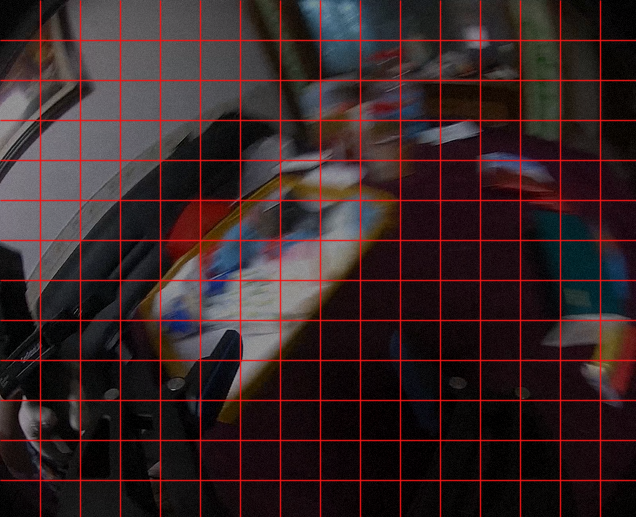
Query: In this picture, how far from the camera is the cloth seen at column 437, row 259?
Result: 25.8 centimetres
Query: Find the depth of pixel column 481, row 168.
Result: 35.0 centimetres
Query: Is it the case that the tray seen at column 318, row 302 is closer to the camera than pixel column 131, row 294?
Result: yes
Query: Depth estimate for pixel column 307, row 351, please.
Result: 23.3 centimetres
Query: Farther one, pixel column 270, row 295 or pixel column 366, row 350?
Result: pixel column 270, row 295
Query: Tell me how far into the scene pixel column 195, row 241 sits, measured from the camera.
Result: 81.2 centimetres
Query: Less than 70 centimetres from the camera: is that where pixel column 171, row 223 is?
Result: no
